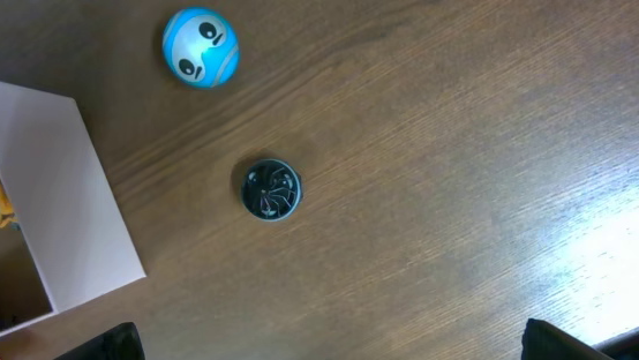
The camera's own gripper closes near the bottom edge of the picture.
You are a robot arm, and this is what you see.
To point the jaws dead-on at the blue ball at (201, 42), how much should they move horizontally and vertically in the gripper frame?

left: 9.2 cm, up: 6.7 cm

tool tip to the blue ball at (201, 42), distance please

25.9 cm

